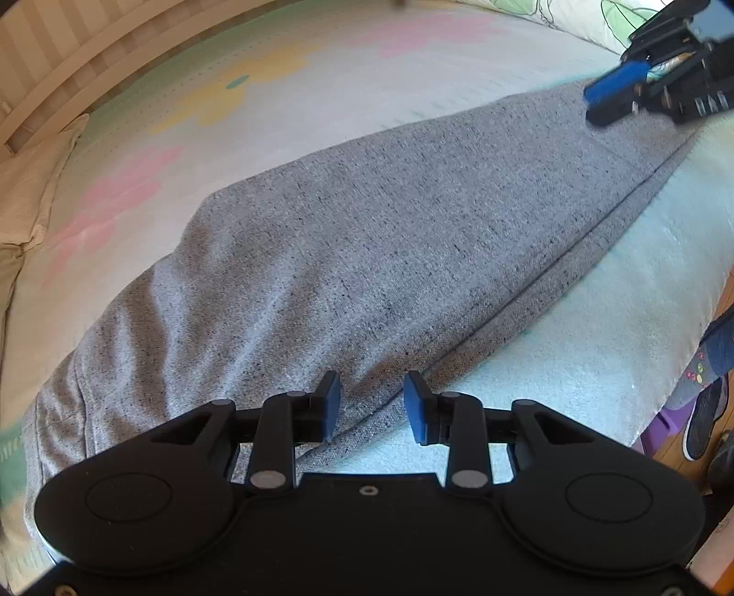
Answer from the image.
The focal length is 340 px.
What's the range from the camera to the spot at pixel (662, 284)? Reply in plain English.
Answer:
The spot at pixel (662, 284) is at a depth of 177 mm.
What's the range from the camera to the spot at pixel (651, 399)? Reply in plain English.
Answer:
The spot at pixel (651, 399) is at a depth of 142 mm.
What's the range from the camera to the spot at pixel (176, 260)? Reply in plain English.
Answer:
The spot at pixel (176, 260) is at a depth of 251 mm.
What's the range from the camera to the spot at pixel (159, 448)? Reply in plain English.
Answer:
The spot at pixel (159, 448) is at a depth of 62 mm.
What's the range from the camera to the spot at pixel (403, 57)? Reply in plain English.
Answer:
The spot at pixel (403, 57) is at a depth of 410 mm.
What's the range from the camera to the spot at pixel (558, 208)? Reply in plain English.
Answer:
The spot at pixel (558, 208) is at a depth of 227 mm.
